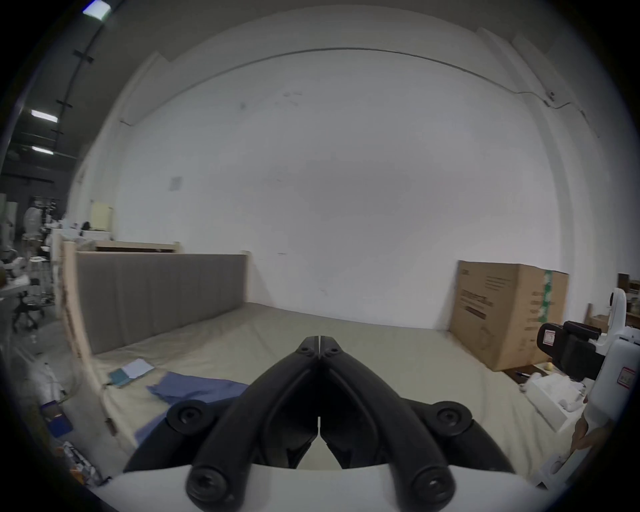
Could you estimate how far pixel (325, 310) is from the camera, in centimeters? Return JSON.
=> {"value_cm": 128.4}
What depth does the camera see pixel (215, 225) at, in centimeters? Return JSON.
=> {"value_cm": 146.0}
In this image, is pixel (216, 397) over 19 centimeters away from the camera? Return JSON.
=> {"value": true}
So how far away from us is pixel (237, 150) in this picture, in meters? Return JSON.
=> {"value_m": 1.422}
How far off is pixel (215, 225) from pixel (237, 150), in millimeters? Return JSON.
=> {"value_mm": 699}
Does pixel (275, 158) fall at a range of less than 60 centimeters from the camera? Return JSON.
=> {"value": false}
